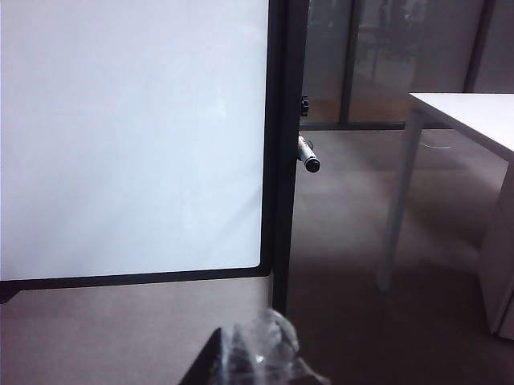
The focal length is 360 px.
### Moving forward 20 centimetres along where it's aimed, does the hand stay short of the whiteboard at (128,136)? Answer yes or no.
yes

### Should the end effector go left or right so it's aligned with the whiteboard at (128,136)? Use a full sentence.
The whiteboard at (128,136) lies to the gripper's left.

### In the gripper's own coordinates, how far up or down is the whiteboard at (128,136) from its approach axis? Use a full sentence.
Go 7.9 centimetres down.

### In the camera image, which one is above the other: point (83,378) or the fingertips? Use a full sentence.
The fingertips appear above point (83,378) in the camera image.

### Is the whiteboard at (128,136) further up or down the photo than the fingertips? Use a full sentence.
The whiteboard at (128,136) is further up in the photo.

